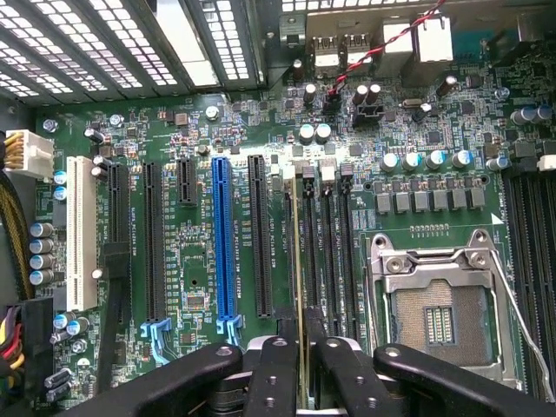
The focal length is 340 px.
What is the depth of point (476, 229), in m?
0.191
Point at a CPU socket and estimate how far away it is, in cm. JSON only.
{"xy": [439, 321], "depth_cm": 18.7}
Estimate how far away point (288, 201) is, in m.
0.196
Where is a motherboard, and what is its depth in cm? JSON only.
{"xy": [200, 139], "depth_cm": 20.5}
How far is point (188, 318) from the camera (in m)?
0.195
